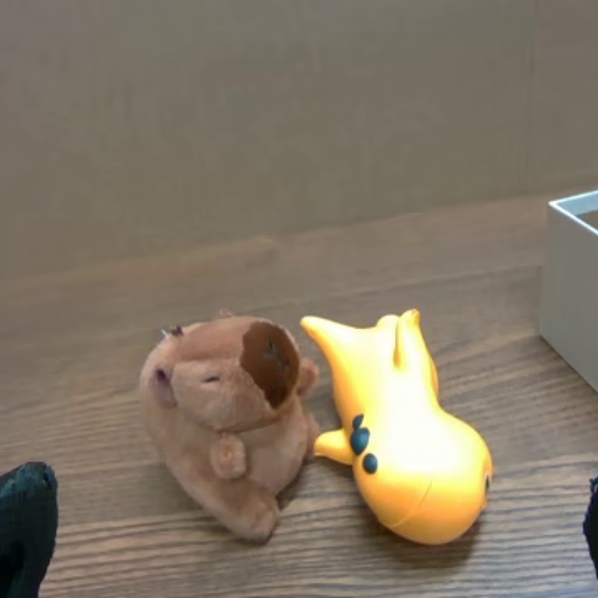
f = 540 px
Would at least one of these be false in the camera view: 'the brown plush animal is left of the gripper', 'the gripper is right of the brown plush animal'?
no
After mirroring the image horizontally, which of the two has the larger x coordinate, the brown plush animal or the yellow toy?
the brown plush animal
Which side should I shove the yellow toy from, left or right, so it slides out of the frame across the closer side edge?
left
